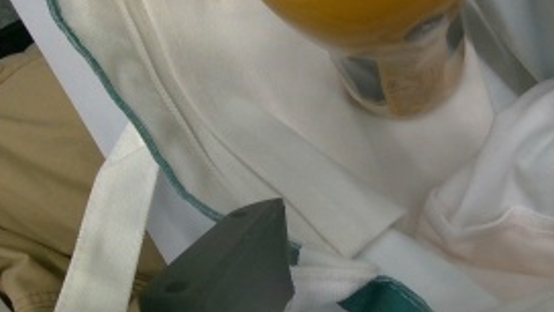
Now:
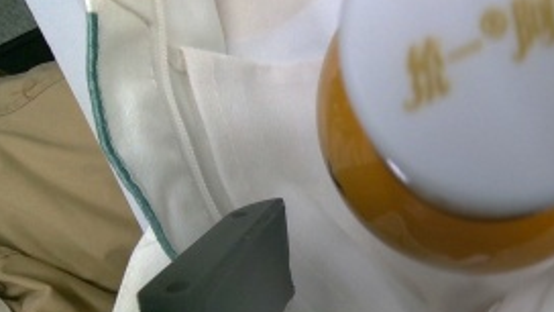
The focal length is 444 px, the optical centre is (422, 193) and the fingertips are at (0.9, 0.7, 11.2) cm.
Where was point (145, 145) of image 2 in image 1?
[95, 24]
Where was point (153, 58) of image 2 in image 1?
out of view
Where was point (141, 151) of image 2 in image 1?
[92, 29]
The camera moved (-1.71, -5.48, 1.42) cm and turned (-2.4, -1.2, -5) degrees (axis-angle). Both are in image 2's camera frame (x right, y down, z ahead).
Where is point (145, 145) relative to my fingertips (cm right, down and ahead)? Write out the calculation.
In image 1: (95, 24)
Lens distortion: small
Corrected for the turn = (95, 24) rotated by (2.4, 1.2, 5) degrees = (120, -23)
Parallax in y = -23 - 145 = -168 px
Pixels from centre = -23 - 193 = -216 px
Depth = (focal length × move down - pixels from centre × move ahead) / parallax = (444 × (-5.48) - (-216) × 1.42) / (-168) = (-2433.12 - (-306.72)) / (-168) = -2126.4 / (-168) = 12.7 cm
Right of the camera = (x - centre x) × depth / focal length = (145 - 422) × 12.7 / 444 = -7.9 cm
Down from the camera = (y - centre y) × depth / focal length = (145 - 193) × 12.7 / 444 = -1.4 cm
From the fingertips = (right, down, depth) - fingertips = (-7.9, -1.4, 12.7) - (0.9, 0.7, 11.2) = (-8.8, -2.1, 1.5) cm
Is that point where the fingertips would close? no
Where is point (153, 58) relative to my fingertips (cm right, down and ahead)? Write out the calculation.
In image 1: out of view, so can't triangulate
Estimated depth ≈ 14.3 cm
Right of the camera = (x - centre x) × depth / focal length = (153 - 422) × 14.3 / 444 = -8.7 cm
Down from the camera = (y - centre y) × depth / focal length = (58 - 193) × 14.3 / 444 = -4.3 cm
From the fingertips = (right, down, depth) - fingertips = (-8.7, -4.3, 14.3) - (0.9, 0.7, 11.2) = (-9.6, -5.0, 3.1) cm
Is that point where the fingertips would close? no
